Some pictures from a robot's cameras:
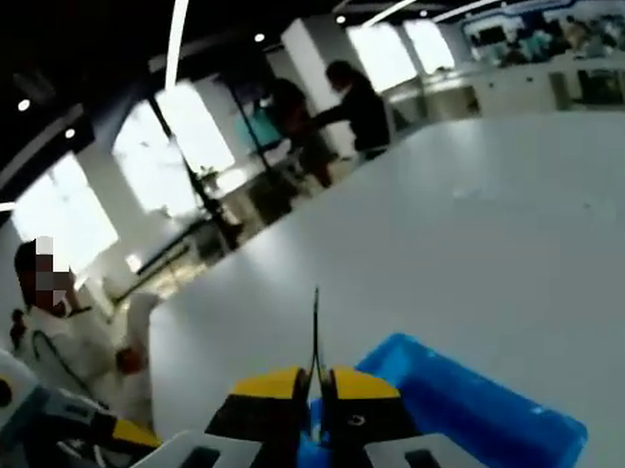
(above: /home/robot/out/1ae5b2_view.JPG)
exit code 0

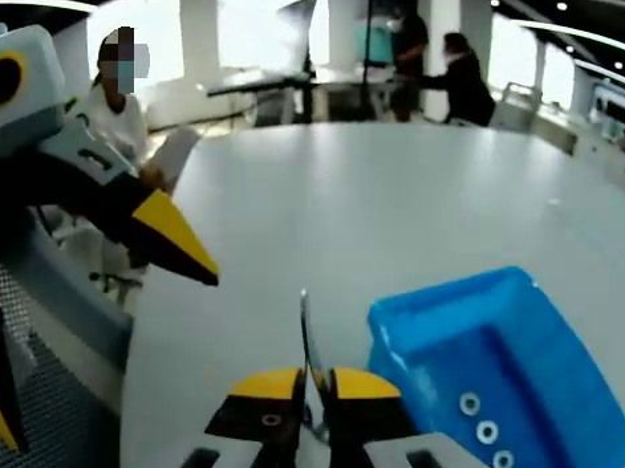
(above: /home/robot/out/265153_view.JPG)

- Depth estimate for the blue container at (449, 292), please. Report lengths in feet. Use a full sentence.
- The estimated depth of the blue container at (449, 292) from the camera is 0.5 feet.
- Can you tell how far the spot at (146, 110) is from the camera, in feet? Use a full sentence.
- The z-distance from the camera to the spot at (146, 110) is 10.7 feet.
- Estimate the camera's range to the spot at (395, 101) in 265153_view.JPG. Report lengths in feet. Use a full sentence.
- Seen from the camera, the spot at (395, 101) in 265153_view.JPG lies at a depth of 7.4 feet.
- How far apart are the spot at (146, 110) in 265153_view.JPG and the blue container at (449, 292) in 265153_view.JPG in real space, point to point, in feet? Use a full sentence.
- Measured in 3D, the distance from the spot at (146, 110) in 265153_view.JPG to the blue container at (449, 292) in 265153_view.JPG is 14.3 feet.
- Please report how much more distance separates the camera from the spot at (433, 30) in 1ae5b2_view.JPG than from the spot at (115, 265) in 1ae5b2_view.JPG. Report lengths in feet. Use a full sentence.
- Relative to the spot at (115, 265) in 1ae5b2_view.JPG, the spot at (433, 30) in 1ae5b2_view.JPG is further back by 3.1 feet.
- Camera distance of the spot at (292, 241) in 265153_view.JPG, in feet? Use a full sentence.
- The camera's distance to the spot at (292, 241) in 265153_view.JPG comes out to 0.9 feet.
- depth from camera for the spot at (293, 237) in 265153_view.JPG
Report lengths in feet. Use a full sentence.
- From the lens, the spot at (293, 237) in 265153_view.JPG is about 0.9 feet away.
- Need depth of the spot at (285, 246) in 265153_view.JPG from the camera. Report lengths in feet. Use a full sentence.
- The spot at (285, 246) in 265153_view.JPG is at a depth of 0.9 feet.
